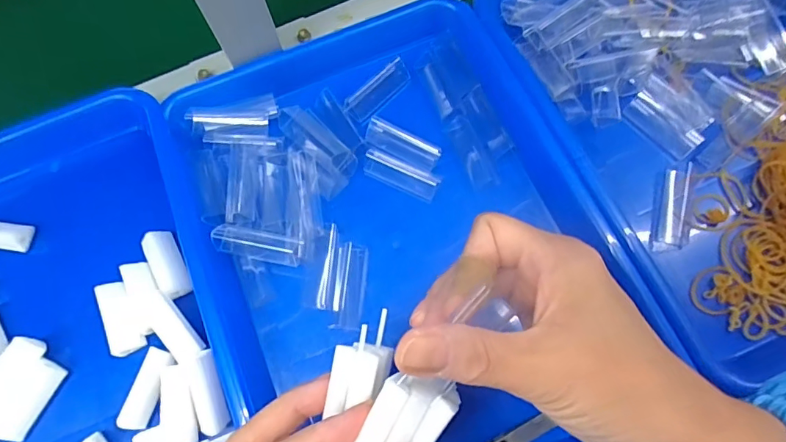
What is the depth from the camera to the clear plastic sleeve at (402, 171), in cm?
33.4
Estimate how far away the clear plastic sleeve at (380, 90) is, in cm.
35.2
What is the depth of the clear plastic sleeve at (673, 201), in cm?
31.5
